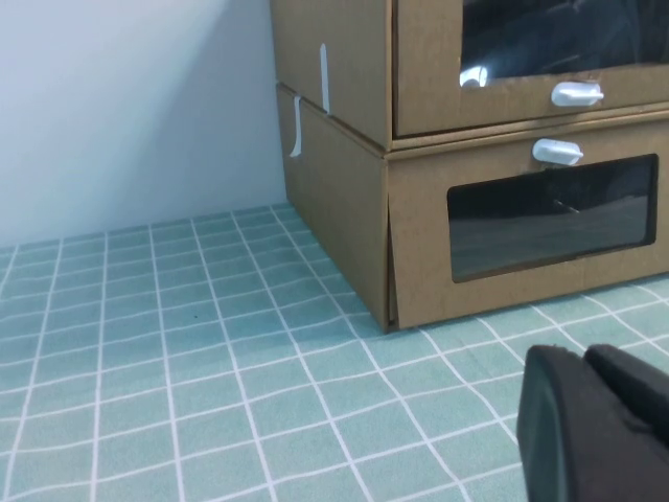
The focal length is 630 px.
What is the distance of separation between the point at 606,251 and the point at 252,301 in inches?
11.77

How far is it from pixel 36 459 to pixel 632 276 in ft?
1.551

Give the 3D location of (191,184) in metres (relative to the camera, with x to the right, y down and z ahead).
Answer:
(-0.158, -0.087, 0.735)

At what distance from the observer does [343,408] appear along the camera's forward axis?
41.3 centimetres

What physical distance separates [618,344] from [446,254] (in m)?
0.138

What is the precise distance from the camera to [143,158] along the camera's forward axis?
707mm

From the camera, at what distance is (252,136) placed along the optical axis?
0.736m

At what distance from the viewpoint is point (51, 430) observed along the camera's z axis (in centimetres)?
41.0

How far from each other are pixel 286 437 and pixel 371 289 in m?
0.155

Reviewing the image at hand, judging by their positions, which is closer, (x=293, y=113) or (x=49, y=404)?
(x=49, y=404)

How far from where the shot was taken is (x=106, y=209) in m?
0.715

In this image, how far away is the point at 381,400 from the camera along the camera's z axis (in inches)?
16.48

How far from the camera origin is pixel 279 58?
686 millimetres

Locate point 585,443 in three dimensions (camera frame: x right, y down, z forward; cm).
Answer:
(3.3, 2.4, 8.2)

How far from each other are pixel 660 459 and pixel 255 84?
2.247 feet

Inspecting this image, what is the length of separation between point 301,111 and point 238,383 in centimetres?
30.3

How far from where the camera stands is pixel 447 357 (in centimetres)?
45.8

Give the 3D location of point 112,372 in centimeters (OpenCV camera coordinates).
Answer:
(-15.7, 8.3, 46.4)

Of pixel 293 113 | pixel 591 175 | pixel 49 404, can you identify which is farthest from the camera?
pixel 293 113

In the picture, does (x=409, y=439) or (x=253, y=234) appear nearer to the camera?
(x=409, y=439)

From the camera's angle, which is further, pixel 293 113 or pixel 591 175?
pixel 293 113

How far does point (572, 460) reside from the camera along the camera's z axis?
0.079 meters

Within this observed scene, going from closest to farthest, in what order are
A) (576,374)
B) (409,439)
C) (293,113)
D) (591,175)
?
(576,374), (409,439), (591,175), (293,113)
